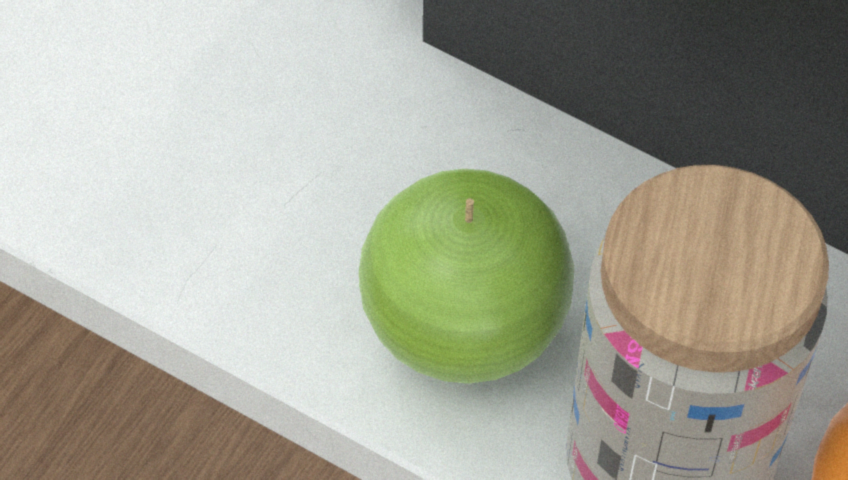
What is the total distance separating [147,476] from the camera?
1664 mm

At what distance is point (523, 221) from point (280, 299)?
104mm

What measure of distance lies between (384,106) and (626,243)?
0.207 m

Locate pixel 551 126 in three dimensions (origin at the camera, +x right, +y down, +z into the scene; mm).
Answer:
(48, -43, 746)

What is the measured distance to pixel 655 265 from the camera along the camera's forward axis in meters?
0.560

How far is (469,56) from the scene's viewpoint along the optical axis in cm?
75.9

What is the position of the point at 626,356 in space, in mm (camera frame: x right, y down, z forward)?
(58, 33, 566)

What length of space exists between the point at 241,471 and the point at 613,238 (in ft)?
3.737

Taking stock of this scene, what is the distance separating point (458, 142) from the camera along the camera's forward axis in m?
0.742

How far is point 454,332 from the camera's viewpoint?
0.638 metres

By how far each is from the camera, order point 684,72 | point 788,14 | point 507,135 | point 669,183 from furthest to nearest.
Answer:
point 507,135, point 684,72, point 788,14, point 669,183

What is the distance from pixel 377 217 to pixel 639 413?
0.128 meters

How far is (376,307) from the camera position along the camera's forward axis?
65.1 cm

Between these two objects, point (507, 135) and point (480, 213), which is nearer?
point (480, 213)

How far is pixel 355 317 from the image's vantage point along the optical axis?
0.699 m

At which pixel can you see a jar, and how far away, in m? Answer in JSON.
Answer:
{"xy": [697, 330], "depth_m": 0.548}

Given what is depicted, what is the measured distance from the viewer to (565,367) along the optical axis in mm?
688

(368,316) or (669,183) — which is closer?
(669,183)
